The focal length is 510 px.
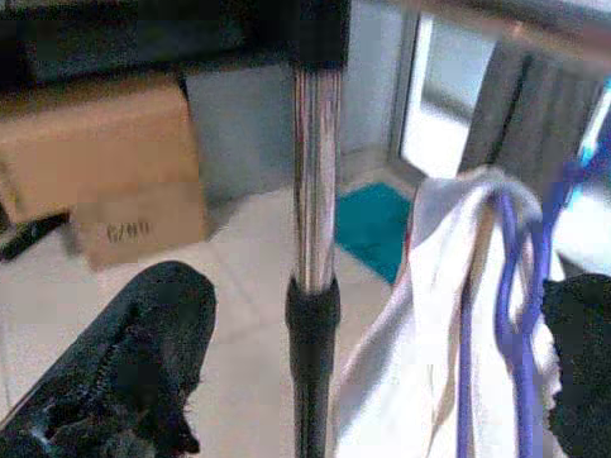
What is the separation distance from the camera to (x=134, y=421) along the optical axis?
70 millimetres

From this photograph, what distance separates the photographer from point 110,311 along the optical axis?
0.079 meters

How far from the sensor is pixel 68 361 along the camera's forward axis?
6.9 centimetres

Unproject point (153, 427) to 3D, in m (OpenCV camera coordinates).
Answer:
(-0.021, 0.028, 0.073)

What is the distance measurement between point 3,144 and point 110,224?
0.917ft

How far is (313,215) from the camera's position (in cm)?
25.2

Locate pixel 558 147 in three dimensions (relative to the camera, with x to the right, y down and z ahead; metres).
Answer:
(0.454, -0.147, 0.883)

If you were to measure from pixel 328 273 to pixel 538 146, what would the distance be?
777mm

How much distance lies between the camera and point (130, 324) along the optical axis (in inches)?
2.95

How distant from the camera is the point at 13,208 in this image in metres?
1.151

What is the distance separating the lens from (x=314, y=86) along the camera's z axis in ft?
0.698

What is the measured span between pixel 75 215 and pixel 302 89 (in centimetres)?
112.8

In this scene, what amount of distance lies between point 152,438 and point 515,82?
100.7 centimetres

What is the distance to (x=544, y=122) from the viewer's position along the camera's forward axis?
34.99 inches

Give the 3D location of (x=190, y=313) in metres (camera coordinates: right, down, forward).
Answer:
(-0.019, 0.014, 0.087)

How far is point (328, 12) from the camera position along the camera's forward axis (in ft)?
0.625
